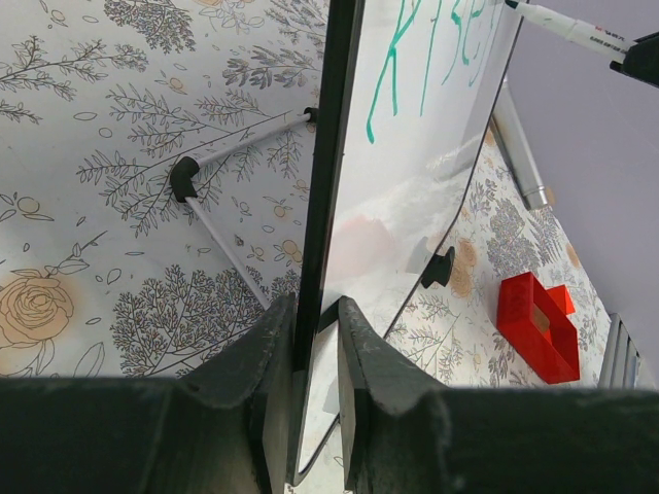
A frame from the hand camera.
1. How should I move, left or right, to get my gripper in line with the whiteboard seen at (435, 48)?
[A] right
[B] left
A
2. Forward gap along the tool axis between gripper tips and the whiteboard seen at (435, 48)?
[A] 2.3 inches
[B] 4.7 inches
A
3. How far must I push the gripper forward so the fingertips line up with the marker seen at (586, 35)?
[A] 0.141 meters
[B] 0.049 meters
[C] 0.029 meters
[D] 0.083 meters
A
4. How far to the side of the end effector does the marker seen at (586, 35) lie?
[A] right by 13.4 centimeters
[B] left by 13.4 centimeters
A
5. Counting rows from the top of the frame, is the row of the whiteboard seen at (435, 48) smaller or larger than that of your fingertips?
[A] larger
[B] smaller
B
